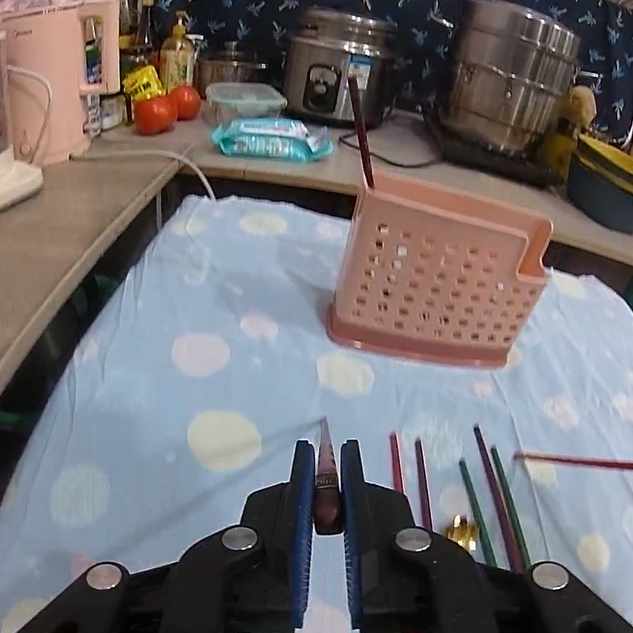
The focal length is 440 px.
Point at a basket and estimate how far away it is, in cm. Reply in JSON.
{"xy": [443, 278], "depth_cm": 35.3}
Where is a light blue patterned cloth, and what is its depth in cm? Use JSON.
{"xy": [183, 404], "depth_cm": 31.9}
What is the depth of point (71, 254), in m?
0.368
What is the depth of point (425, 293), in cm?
36.2
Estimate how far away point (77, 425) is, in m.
0.286
